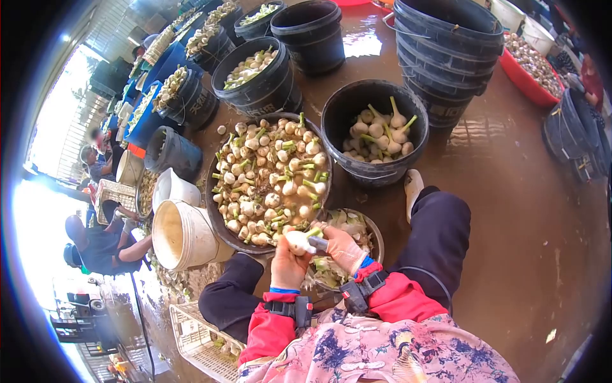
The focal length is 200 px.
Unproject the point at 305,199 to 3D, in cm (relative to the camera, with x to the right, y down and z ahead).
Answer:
(-7.2, 1.0, 74.8)

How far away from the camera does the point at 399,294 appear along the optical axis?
32.4cm

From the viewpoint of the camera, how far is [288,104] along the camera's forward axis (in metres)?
0.863

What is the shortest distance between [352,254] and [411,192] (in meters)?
0.482

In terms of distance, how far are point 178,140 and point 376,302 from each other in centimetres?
129.1

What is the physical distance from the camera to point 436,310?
27.8cm

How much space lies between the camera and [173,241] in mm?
809

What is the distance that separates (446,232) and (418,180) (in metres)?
0.520

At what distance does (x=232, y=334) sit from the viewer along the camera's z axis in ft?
1.345

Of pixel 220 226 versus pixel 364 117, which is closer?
pixel 364 117

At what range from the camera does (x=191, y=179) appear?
43.14 inches

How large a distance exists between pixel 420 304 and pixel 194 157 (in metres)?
1.409

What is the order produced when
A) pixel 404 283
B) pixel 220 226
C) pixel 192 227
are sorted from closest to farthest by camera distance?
pixel 404 283, pixel 192 227, pixel 220 226

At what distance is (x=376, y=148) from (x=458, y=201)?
0.419 metres

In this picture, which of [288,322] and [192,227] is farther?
[192,227]

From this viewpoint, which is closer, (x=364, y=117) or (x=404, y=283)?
(x=404, y=283)

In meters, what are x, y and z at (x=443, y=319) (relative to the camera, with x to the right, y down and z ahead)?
(0.210, 0.217, 0.252)

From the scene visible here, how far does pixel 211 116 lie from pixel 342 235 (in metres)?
1.400

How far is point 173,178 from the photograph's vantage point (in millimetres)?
902

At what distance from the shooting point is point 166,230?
31.02 inches

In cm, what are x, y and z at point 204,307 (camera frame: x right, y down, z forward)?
(-34.9, 32.3, 43.4)

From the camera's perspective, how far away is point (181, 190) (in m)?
0.976

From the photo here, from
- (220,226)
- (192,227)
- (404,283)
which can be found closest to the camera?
(404,283)
